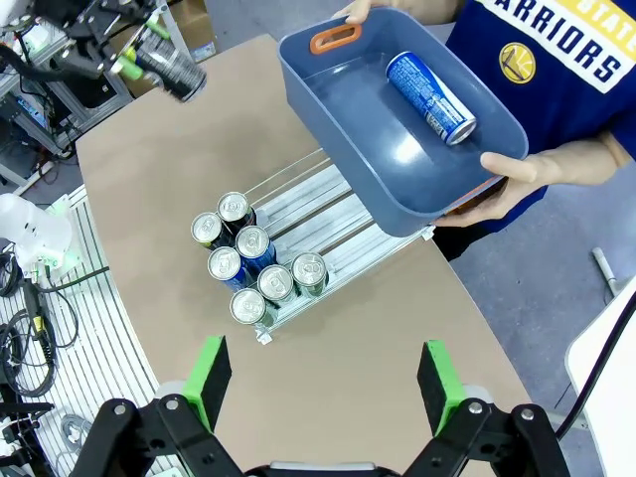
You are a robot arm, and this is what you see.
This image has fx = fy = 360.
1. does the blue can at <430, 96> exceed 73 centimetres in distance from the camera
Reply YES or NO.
NO.
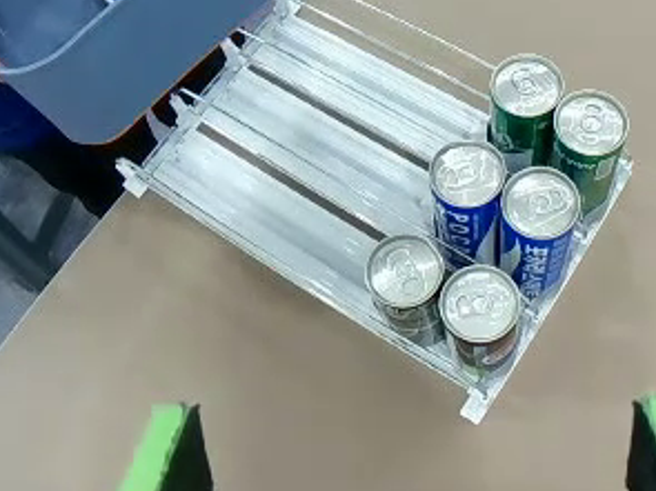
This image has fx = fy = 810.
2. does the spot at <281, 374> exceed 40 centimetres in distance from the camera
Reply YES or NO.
YES.
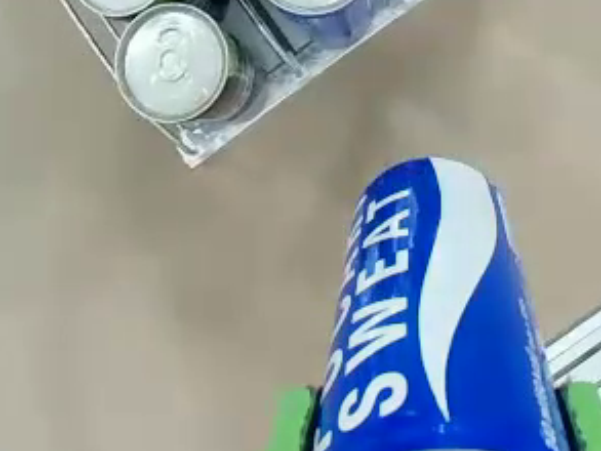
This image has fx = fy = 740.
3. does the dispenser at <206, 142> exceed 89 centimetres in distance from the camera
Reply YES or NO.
NO.
